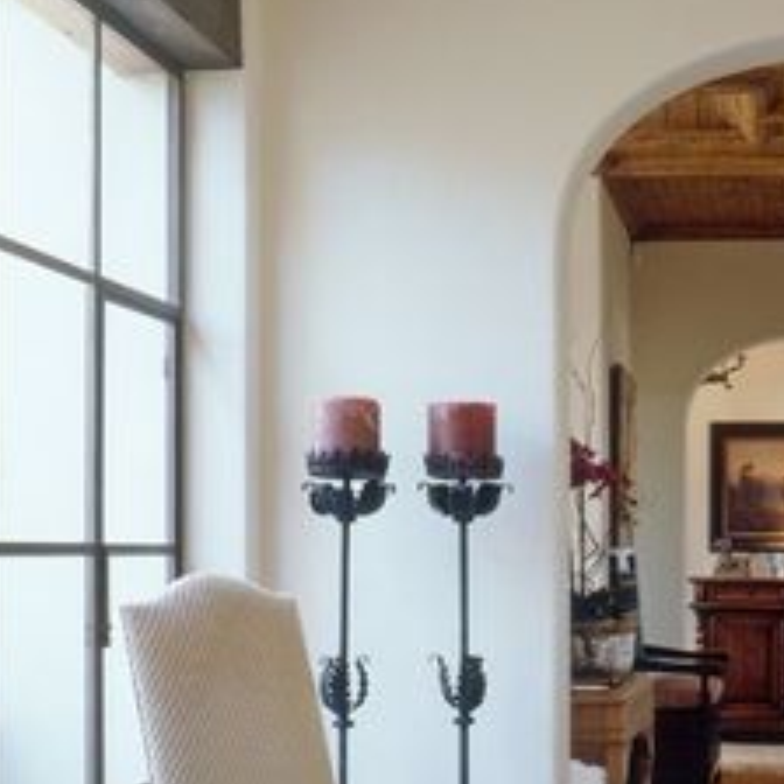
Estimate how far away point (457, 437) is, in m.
4.172
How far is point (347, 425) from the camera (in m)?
4.145
